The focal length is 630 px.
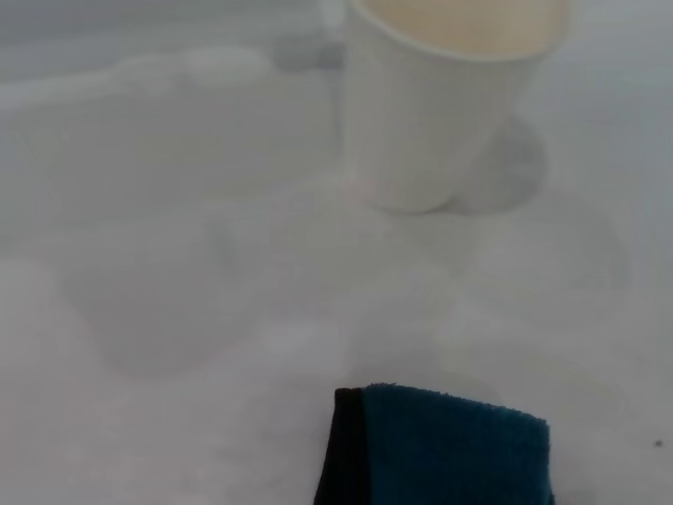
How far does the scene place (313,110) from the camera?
28.5cm

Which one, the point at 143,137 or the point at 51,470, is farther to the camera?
the point at 143,137

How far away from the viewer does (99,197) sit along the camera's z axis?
0.241 metres

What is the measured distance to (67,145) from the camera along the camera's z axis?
253 mm

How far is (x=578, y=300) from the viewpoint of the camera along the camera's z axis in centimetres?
24.8

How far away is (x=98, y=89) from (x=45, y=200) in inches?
2.41

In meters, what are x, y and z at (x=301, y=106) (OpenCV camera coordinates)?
(-0.019, -0.066, 0.285)

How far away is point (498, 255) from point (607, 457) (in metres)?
0.083

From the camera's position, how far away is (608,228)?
27.2 centimetres

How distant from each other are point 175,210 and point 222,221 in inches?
0.72

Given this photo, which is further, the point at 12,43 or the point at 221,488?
the point at 12,43

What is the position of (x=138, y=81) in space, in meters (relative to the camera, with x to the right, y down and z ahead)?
(-0.089, -0.075, 0.278)

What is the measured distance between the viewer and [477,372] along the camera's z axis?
0.224m

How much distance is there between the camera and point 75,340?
20.8cm

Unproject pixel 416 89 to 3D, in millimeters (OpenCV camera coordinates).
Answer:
(23, -51, 200)

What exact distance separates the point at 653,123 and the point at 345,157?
0.163m

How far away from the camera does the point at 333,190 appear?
261 mm

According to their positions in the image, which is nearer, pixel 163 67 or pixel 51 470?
pixel 51 470

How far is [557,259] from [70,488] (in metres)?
0.192

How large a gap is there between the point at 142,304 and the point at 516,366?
0.133 metres

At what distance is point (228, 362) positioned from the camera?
21.2cm
